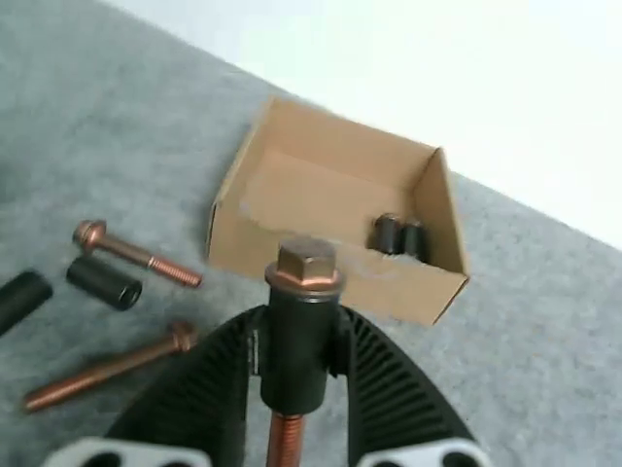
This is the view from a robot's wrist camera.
[request] Work out whether the surface at (64,375) or the surface at (499,196) is the more distant one.
[reply] the surface at (499,196)
[request] For the log: distance between the surface at (105,363) and the surface at (64,375)?
[reply] 0.7 inches
[request] Which sits in front relative to the camera, the surface at (105,363) or the surface at (436,409)?
[reply] the surface at (436,409)
[request] distance camera the surface at (362,341)
[reply] 4.4 inches
[request] i need the depth for the surface at (316,427)
[reply] 8.3 inches
